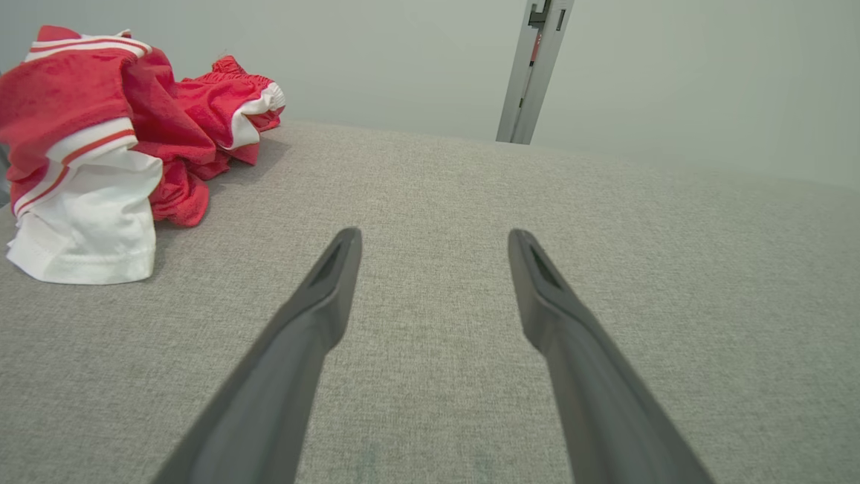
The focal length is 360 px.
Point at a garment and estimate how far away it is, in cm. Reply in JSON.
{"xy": [117, 134], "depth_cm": 19.3}
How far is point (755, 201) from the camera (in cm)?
38.9
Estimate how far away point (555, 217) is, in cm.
30.5
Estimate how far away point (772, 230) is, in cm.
33.6
